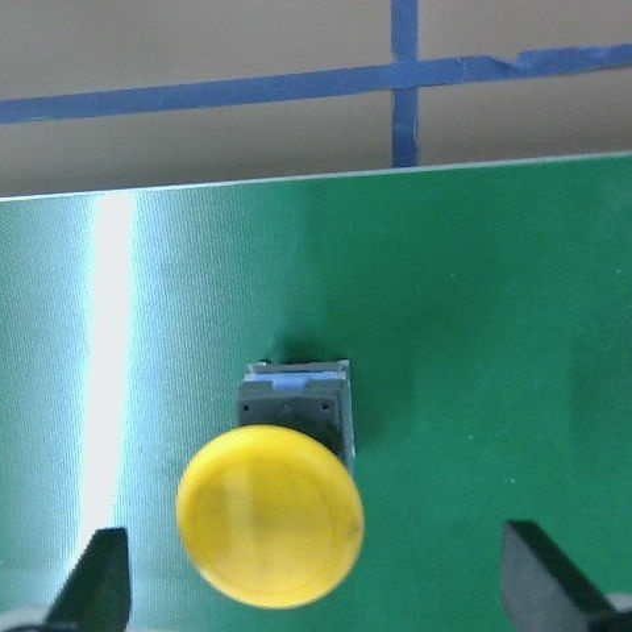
Q1. Say how far the tool tip is from the yellow-capped button. (Unit: millimetres)
A1. 18 millimetres

